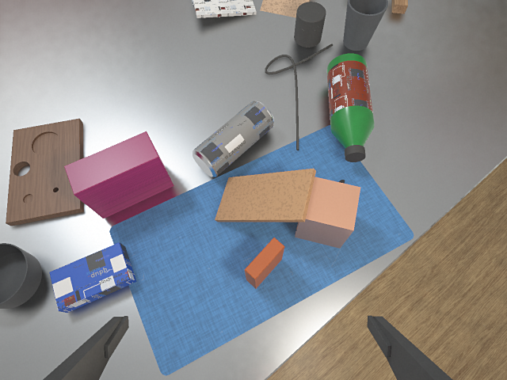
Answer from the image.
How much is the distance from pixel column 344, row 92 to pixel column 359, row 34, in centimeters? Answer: 15.3 cm
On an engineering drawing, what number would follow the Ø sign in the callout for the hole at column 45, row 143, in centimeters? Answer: 4.5 cm
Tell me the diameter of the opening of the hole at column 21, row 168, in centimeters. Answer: 2.6 cm
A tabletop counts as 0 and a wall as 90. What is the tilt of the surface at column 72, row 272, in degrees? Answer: 0°
